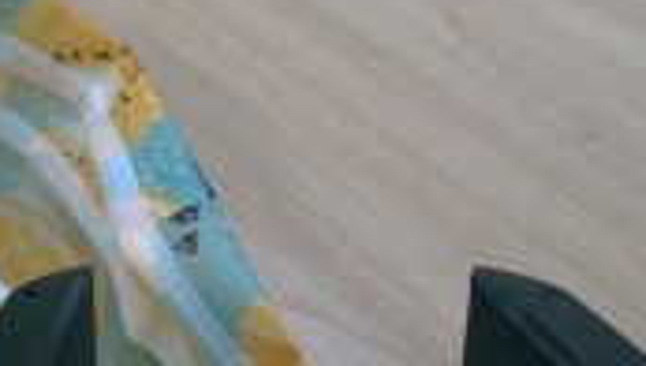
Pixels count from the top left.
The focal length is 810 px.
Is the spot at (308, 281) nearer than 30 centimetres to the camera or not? yes
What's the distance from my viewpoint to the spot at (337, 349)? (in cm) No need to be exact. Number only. 19
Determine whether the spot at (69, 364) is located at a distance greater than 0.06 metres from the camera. yes
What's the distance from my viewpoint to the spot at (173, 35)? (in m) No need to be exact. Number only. 0.26
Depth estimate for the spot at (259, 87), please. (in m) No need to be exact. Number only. 0.24
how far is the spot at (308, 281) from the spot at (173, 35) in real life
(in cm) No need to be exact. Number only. 10
